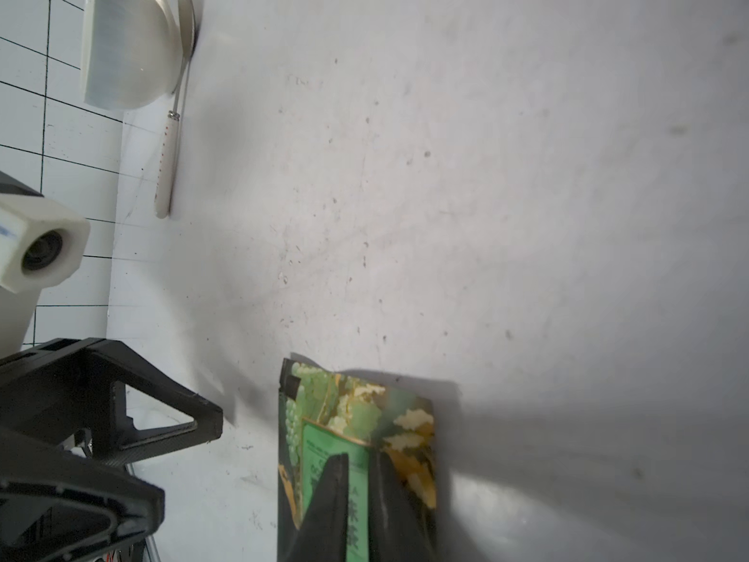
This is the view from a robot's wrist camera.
1. If the spoon at (167,164) and the dark square sachet at (358,413) were lined up directly in front of the lens without changing how far each is from it, which would stay fully visible, the dark square sachet at (358,413) or the spoon at (167,164)?
A) the spoon B) the dark square sachet
B
2. If a detector's box for the spoon at (167,164) landed squarely on the dark square sachet at (358,413), is the box displaced to the left or right of where it belongs?
A) left B) right
B
3. For which would a laser rangefinder at the camera measure a shorter light flight time: the spoon at (167,164) or the dark square sachet at (358,413)?
A) the spoon B) the dark square sachet
B
4. Is nudging the spoon at (167,164) to the right in the camera frame the way to close the gap between it and the gripper?
A) no B) yes
B
5. After a quarter turn clockwise of the image, which of the dark square sachet at (358,413) or the spoon at (167,164) lies closer to the right edge?
A) the dark square sachet B) the spoon
B
